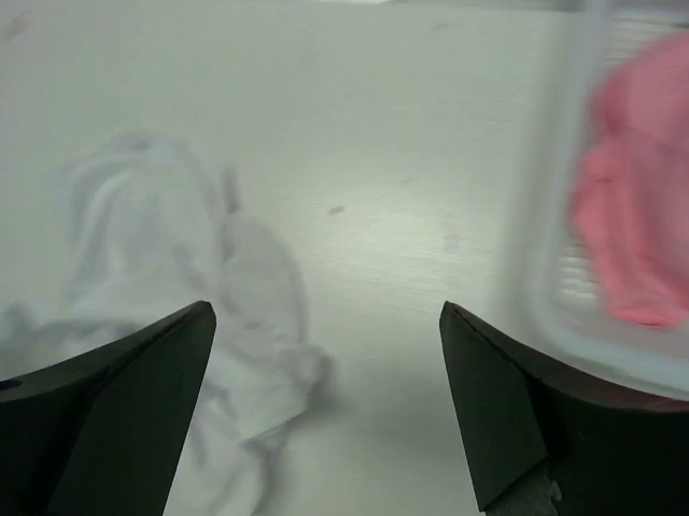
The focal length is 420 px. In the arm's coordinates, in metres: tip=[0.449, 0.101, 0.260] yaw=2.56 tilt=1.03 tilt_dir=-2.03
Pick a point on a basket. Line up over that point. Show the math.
Basket: at (560, 290)
Spot straight below the gripper: (391, 317)
Gap right in the image ≈ 0.145 m
Gap up in the image ≈ 0.023 m
Image right, in the arm's axes = (cos(yaw), sin(yaw)) = (cos(2.56), sin(2.56)) = (-0.836, 0.549)
Image up, in the arm's axes = (-sin(yaw), cos(yaw)) = (-0.549, -0.836)
Move = gap right × image right + gap up × image up = 0.145 × (-0.836, 0.549) + 0.023 × (-0.549, -0.836) = (-0.134, 0.060) m
Goal = tip + move = (0.449, 0.101) + (-0.134, 0.060) = (0.315, 0.161) m
Distance to move = √((-0.134)² + 0.060²) = 0.147 m
Lined up before the move (within 0.02 m)? 0.147 ≥ 0.02, so no
